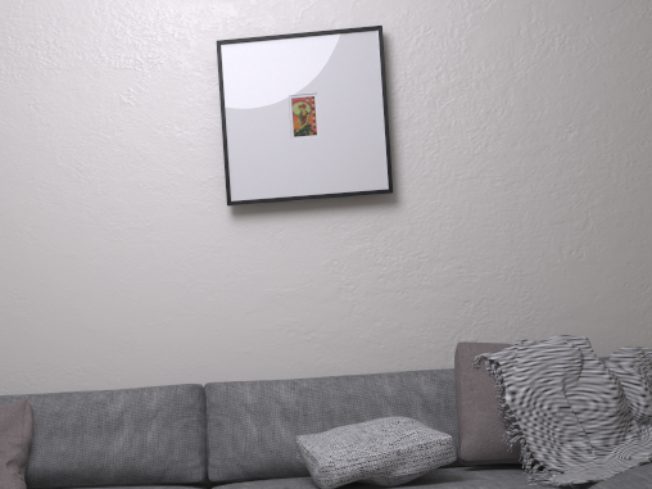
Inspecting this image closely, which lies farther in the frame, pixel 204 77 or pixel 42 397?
pixel 204 77

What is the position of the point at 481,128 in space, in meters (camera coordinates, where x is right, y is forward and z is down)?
(0.53, 4.00, -0.40)

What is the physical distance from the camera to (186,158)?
4.04m

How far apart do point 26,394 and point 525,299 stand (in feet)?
5.69

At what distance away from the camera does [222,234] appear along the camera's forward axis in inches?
159

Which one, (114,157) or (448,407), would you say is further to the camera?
(114,157)

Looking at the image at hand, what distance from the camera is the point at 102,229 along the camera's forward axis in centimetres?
405

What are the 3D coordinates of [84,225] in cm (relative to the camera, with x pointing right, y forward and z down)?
(-87, 405, -7)

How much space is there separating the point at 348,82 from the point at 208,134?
0.53 meters

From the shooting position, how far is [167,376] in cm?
401

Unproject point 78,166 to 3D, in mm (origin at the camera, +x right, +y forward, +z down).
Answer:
(-889, 4062, -282)

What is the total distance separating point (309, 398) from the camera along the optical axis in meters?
3.66

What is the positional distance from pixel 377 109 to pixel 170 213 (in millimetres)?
815

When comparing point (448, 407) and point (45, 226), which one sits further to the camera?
point (45, 226)

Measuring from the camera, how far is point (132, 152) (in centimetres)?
405

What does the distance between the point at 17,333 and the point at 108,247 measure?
46cm

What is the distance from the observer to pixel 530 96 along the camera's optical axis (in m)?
4.00

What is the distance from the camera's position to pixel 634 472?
3088 millimetres

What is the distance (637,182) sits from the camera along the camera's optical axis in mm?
3970

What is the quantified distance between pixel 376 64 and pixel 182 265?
969 millimetres

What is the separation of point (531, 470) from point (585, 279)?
36.2 inches
